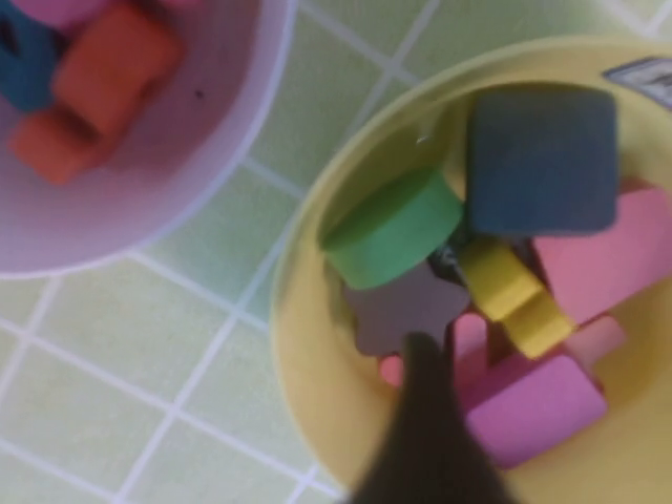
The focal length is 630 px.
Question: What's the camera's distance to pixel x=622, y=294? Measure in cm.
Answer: 16.6 cm.

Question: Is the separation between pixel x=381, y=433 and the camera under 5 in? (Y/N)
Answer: N

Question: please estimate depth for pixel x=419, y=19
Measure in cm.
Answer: Roughly 15.9 cm.

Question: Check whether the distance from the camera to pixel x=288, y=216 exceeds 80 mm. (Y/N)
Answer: Y

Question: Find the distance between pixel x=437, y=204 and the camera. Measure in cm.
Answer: Somewhere near 14.7 cm.

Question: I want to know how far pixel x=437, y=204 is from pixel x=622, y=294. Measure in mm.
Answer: I get 59 mm.

